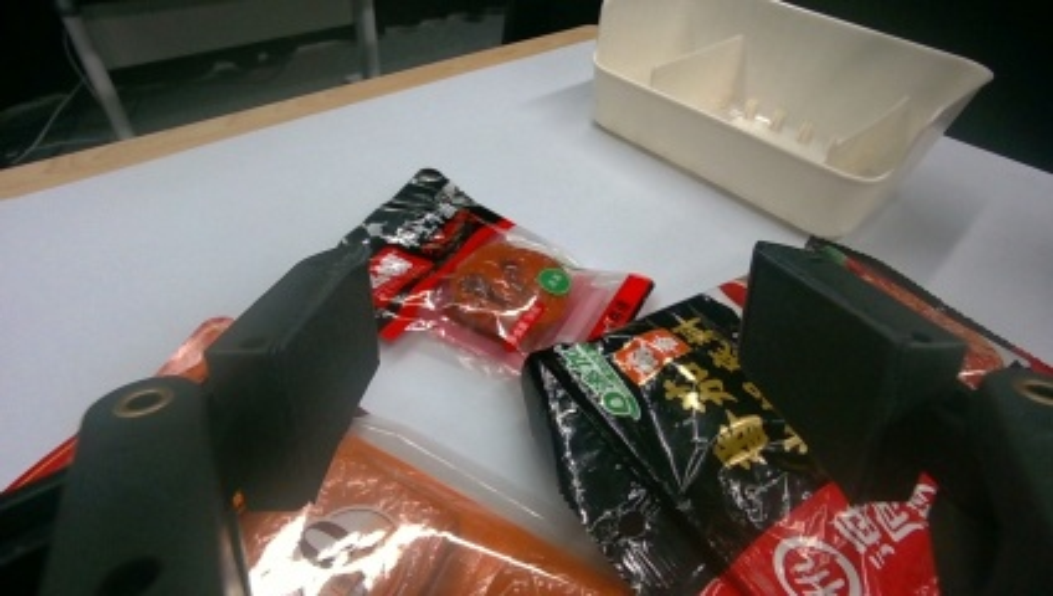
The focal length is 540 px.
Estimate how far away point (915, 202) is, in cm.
40.0
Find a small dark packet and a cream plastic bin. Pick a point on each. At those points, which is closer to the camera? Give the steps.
Small dark packet: pixel (681, 463), depth ≈ 19.3 cm
Cream plastic bin: pixel (783, 100), depth ≈ 44.2 cm
Compare the depths: 19.3 < 44.2
Closer to the camera: small dark packet
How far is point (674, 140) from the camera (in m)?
0.385
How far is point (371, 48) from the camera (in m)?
1.754
